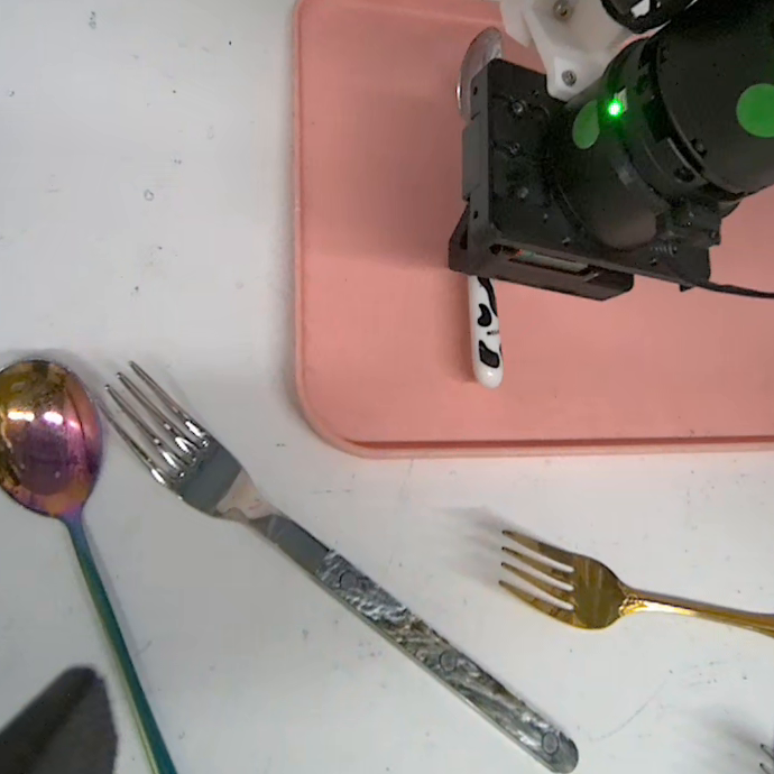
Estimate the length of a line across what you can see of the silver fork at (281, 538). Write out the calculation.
True span ≈ 21.6 cm
Edge pixels: (106, 387), (544, 765)
Span in pixels = √((544 − 106)² + (765 − 387)²) = 579 px
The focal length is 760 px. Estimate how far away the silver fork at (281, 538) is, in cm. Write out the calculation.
Depth = focal length × true span / span in pixels = 760 × 21.6 / 579 = 28.4 cm
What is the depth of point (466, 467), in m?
0.327
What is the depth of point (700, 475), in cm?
35.6
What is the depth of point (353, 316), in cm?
34.6
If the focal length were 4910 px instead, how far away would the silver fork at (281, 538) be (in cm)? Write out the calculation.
Depth = focal length × true span / span in pixels = 4910 × 21.6 / 579 = 183.2 cm
